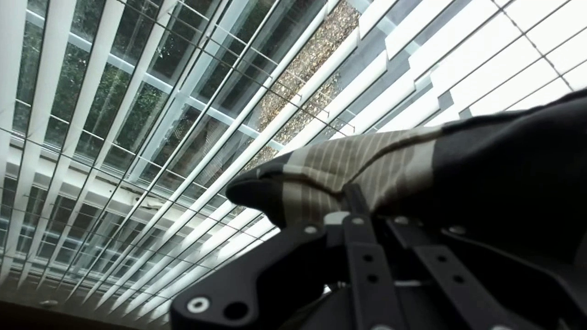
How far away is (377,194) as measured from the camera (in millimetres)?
134

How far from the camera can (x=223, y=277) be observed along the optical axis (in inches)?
3.67

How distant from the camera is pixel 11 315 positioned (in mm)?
986

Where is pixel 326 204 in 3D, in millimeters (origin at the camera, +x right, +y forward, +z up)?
(14, 153, -17)

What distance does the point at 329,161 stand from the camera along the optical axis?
6.14 inches

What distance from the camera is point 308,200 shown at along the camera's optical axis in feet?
0.499

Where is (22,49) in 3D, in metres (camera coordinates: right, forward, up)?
(-0.364, 0.447, 0.155)

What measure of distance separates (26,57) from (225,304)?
1.764ft

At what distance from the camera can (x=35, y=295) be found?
1032mm

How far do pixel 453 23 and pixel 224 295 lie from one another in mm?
411

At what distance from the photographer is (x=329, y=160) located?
0.512ft

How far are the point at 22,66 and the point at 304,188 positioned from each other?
0.515 meters

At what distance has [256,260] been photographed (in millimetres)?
102

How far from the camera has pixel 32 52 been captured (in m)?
0.450

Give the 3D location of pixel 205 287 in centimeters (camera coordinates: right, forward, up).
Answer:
(-2.4, 9.0, -3.2)
